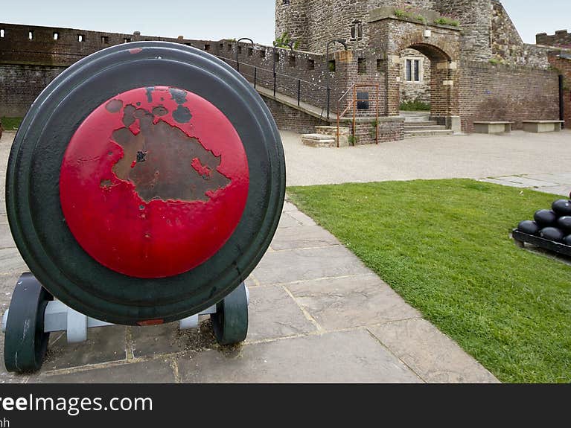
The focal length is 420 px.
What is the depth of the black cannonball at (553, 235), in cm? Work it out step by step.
Edges: (539, 230), (563, 237)
Actual size: about 19.6 cm
Size in pixels = sqrt((563 - 539)^2 + (237 - 230)^2) = 25 px
Depth = focal length * actual size / size in pixels = 420 * 19.6 / 25 = 329.3 cm
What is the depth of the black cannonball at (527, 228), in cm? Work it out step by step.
Edges: (517, 225), (539, 229)
Actual size: about 18.9 cm
Size in pixels = sqrt((539 - 517)^2 + (229 - 225)^2) = 22 px
Depth = focal length * actual size / size in pixels = 420 * 18.9 / 22 = 360.8 cm
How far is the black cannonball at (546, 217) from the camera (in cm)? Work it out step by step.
Edges: (533, 217), (557, 217)
Actual size: about 19.6 cm
Size in pixels = 557 - 533 = 24 px
Depth = focal length * actual size / size in pixels = 420 * 19.6 / 24 = 343.0 cm
